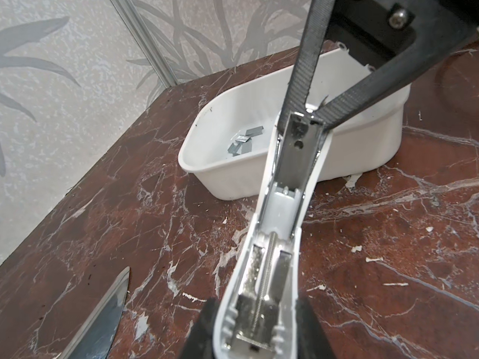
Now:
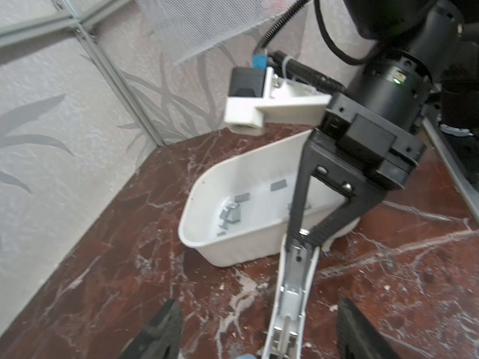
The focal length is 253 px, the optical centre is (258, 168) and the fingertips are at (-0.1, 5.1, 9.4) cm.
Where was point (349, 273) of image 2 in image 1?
[380, 211]
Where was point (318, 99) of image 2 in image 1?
out of view
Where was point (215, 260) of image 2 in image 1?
[218, 191]
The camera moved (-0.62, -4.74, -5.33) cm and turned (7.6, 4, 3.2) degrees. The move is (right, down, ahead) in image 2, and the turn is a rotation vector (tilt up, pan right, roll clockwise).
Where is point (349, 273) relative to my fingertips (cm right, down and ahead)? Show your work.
Match in image 1: (380, 211)
Lens distortion: small, but non-square pixels can throw off triangulation
Depth by eye ≈ 27.5 cm
Right of the camera ≈ 9.9 cm
Down from the camera ≈ 10.7 cm
Offset = (right, down, depth) - fingertips = (9.9, 10.7, 27.5) - (-0.1, 5.1, 9.4) = (10.0, 5.6, 18.1) cm
If I closed now, would that point be between the fingertips? no
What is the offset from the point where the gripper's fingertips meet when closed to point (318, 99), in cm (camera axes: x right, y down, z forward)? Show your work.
Match in image 1: out of view, so can't triangulate
Depth by eye ≈ 18.7 cm
Right of the camera ≈ 4.4 cm
Down from the camera ≈ -4.7 cm
Offset = (right, down, depth) - fingertips = (4.4, -4.7, 18.7) - (-0.1, 5.1, 9.4) = (4.5, -9.8, 9.3) cm
If I closed now, would that point be between the fingertips? no
